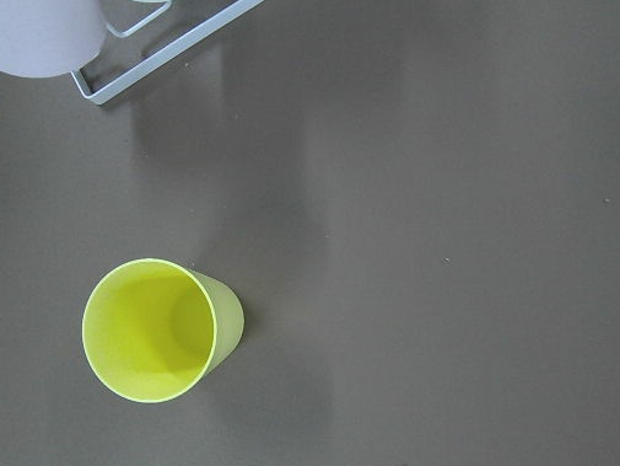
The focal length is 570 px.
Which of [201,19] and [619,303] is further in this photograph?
[201,19]

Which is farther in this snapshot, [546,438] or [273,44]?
[273,44]

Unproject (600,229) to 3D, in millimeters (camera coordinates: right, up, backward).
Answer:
(175, 2, -339)

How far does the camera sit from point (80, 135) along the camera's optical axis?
1.337 ft

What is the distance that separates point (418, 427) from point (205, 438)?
0.138 meters

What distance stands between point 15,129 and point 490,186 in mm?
331

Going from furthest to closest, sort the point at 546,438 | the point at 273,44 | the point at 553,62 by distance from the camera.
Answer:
the point at 273,44, the point at 553,62, the point at 546,438

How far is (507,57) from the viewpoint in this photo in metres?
0.359

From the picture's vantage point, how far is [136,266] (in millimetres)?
309

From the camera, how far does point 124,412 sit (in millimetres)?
382

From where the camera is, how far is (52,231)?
404 millimetres

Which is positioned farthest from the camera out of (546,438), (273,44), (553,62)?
(273,44)

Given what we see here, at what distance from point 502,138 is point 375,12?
116 millimetres

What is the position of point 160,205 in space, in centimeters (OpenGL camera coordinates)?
(-10.2, 1.8, -39.2)

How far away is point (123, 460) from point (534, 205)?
314 millimetres

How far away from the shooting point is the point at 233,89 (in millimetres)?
390

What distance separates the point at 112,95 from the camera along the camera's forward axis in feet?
1.323

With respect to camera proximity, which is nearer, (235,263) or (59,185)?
(235,263)

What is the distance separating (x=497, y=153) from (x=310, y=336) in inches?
6.48

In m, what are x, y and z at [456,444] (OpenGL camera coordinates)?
(0.089, -0.129, -0.342)

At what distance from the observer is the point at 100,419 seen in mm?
385

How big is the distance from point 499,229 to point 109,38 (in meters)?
0.295

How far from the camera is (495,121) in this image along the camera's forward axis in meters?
0.357
